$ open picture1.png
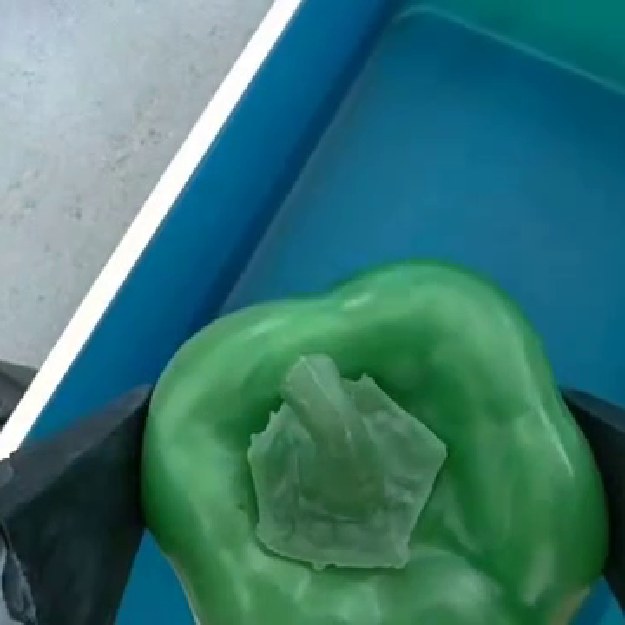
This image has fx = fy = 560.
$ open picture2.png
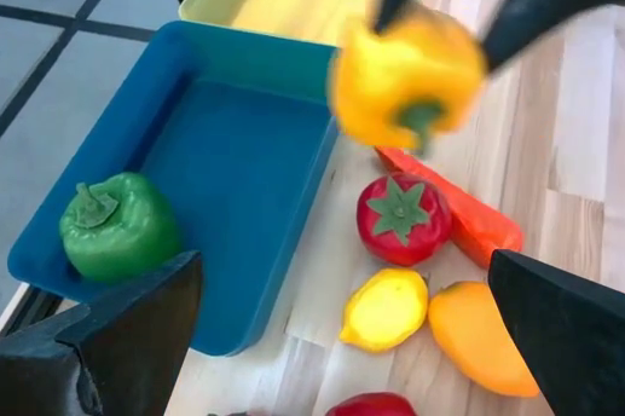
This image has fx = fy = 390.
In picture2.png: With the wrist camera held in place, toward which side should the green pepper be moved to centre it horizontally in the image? Right.
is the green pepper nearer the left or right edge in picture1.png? Right.
